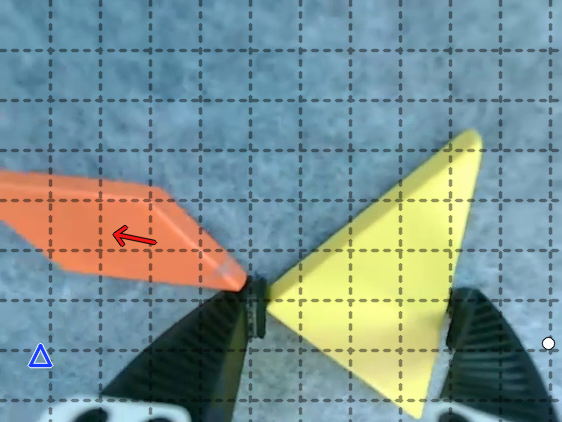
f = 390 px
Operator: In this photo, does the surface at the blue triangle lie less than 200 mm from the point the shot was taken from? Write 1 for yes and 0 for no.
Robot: 1
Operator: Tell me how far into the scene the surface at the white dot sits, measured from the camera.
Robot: 117 mm
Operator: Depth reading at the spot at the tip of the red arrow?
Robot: 97 mm
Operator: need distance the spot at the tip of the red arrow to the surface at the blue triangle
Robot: 73 mm
